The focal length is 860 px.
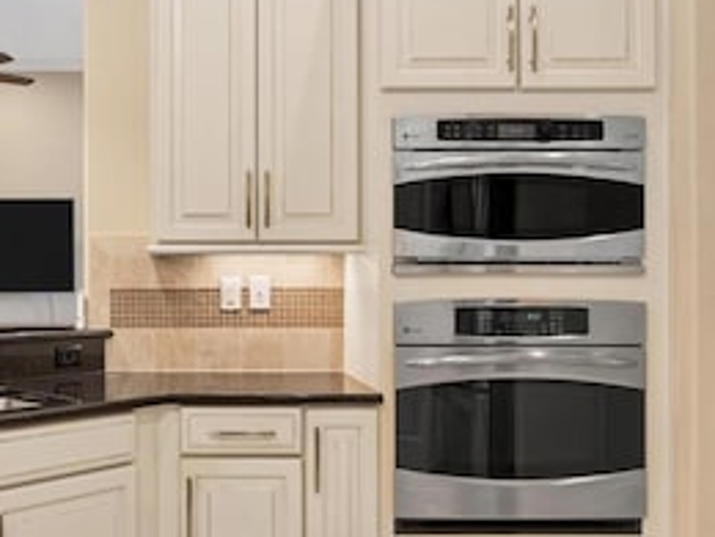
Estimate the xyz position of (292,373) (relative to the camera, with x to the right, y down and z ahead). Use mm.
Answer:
(-246, 384, 3165)

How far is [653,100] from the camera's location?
113 inches

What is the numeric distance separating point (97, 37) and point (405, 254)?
56.6 inches

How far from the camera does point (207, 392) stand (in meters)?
2.58

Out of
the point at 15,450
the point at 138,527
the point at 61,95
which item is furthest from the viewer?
the point at 61,95

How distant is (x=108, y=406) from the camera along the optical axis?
7.63ft

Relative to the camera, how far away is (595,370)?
9.20 ft

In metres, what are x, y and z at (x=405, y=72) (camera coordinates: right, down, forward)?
(0.13, -0.60, 2.74)

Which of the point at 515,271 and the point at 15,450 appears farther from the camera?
the point at 515,271

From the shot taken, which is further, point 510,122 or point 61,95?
point 61,95

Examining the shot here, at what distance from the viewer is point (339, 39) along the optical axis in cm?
289

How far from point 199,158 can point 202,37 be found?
15.7 inches

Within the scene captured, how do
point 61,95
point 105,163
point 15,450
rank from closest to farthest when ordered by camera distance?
point 15,450
point 105,163
point 61,95

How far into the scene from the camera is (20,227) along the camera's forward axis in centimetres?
743

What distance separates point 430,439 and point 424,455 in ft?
0.17

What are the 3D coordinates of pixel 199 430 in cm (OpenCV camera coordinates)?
(-48, 49, 253)

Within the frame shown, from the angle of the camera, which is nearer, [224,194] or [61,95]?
[224,194]

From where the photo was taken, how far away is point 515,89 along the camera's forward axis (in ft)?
9.18

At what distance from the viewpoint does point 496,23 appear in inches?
110

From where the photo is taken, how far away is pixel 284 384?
9.40 ft

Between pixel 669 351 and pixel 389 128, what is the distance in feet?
3.46

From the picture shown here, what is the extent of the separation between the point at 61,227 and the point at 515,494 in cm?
581

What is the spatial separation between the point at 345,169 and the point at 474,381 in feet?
2.58
